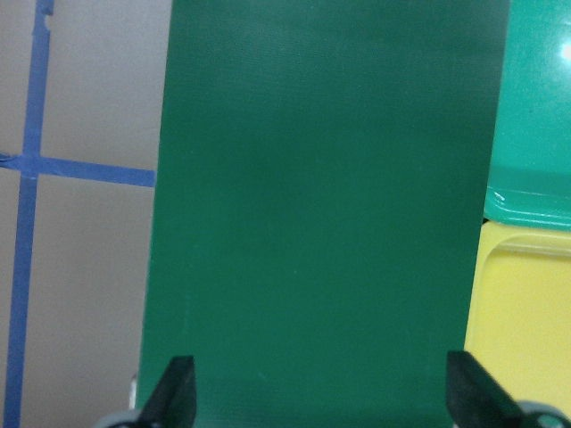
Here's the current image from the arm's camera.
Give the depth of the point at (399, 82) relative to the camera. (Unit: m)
approximately 0.186 m

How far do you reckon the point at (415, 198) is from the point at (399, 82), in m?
approximately 0.053 m

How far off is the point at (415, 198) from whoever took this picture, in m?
approximately 0.189 m

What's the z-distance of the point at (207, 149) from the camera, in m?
approximately 0.183 m

